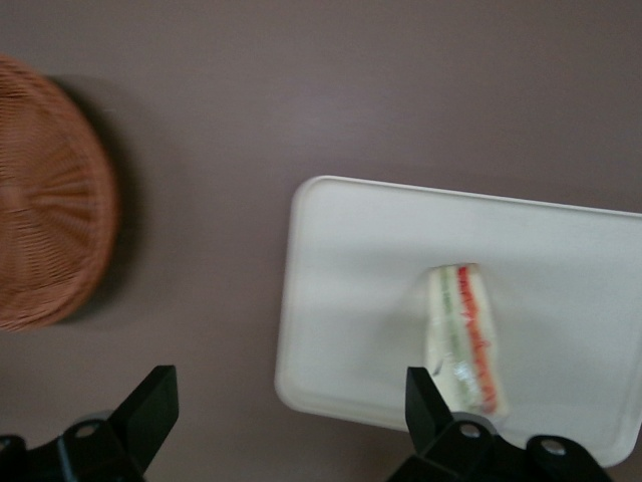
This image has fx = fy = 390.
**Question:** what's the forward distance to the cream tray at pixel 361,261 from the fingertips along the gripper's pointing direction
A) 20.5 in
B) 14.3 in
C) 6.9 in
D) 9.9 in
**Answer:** D) 9.9 in

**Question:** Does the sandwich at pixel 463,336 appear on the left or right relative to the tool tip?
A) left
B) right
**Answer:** B) right

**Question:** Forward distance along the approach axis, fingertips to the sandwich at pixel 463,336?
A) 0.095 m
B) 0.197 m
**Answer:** B) 0.197 m

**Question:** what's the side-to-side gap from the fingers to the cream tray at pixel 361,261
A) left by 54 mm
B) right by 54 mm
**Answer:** B) right by 54 mm

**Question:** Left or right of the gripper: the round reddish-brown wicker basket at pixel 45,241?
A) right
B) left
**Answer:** B) left

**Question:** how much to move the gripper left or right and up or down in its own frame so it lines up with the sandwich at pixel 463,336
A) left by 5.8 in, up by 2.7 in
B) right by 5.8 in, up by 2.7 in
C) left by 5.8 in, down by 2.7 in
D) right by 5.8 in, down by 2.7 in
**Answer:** D) right by 5.8 in, down by 2.7 in

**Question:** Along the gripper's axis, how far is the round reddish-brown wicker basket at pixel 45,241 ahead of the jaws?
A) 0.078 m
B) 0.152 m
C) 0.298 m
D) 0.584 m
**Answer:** C) 0.298 m

